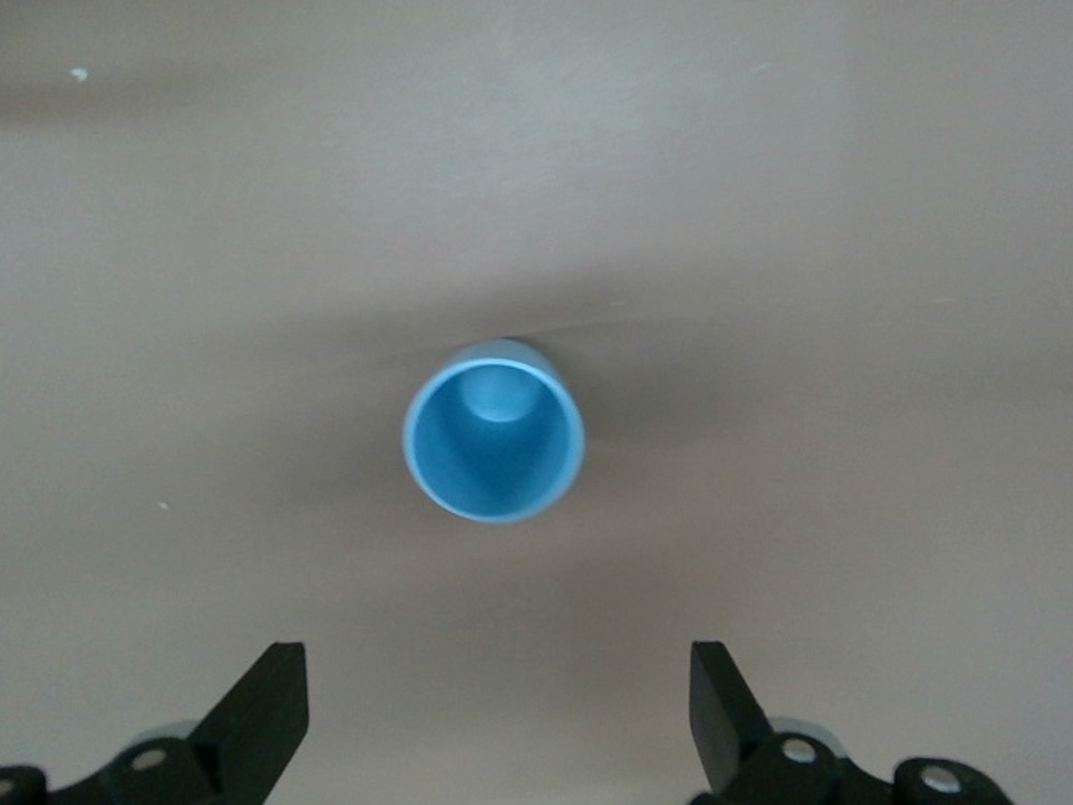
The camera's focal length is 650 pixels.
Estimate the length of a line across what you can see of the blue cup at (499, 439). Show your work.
Real size ≈ 8.3 cm
Edge pixels: (435, 374), (559, 499)
Size in the image = √((559 − 435)² + (499 − 374)²) = 176 px
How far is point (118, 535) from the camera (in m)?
0.420
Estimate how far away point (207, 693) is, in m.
0.461
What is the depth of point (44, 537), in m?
0.419
